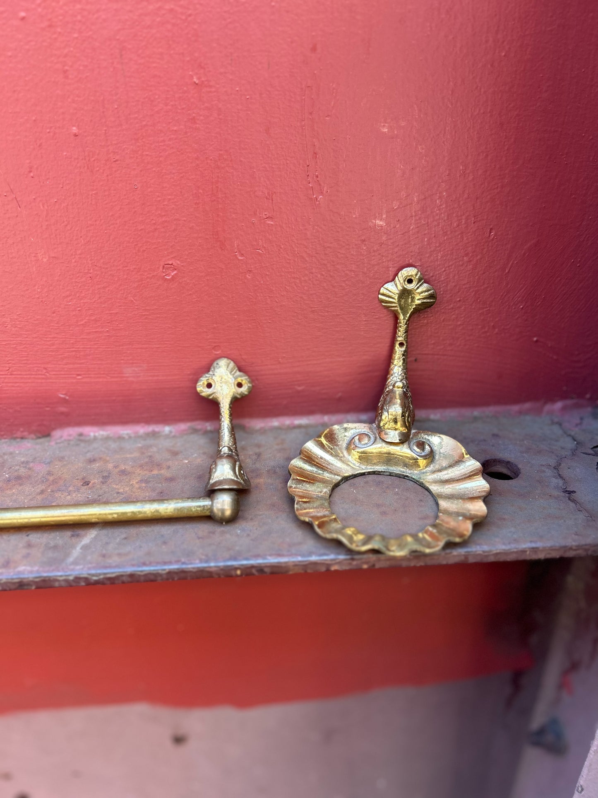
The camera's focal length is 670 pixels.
- How far is the scalloped shell soap dish at pixel [391, 452] from me, looking through this camera? Roughly is fine.
- From the look of it, the scalloped shell soap dish at pixel [391, 452] is 39 cm from the camera.
- Next, the distance between the spot at [174, 635] and the spot at [121, 246]. Roughly is fine.
- The actual distance between the spot at [174, 635] and the spot at [121, 246] is close to 29 cm.
- With the spot at [269, 124] as zero, what's the depth of the spot at [174, 635]? Roughly is fine.
- The distance from the camera to the spot at [174, 635] exceeds that to the spot at [269, 124] by 15 cm.
- does the spot at [121, 246] exceed 50 cm in distance from the camera
Return a boolean.
- False
